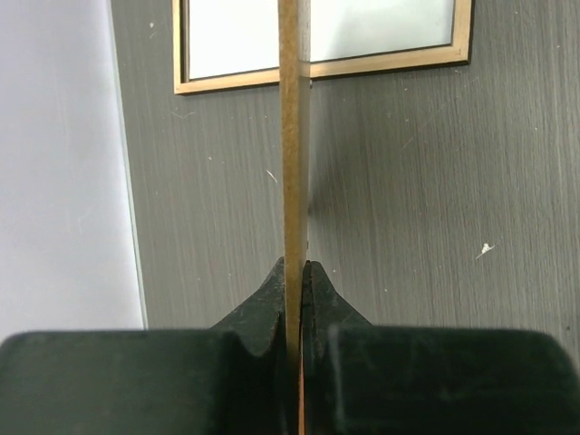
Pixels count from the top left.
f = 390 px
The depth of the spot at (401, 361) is 3.2 centimetres.
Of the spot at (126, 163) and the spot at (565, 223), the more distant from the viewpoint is the spot at (126, 163).
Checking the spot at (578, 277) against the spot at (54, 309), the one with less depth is the spot at (578, 277).
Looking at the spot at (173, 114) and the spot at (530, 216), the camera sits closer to the spot at (530, 216).
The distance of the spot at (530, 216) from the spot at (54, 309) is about 70.4 centimetres.
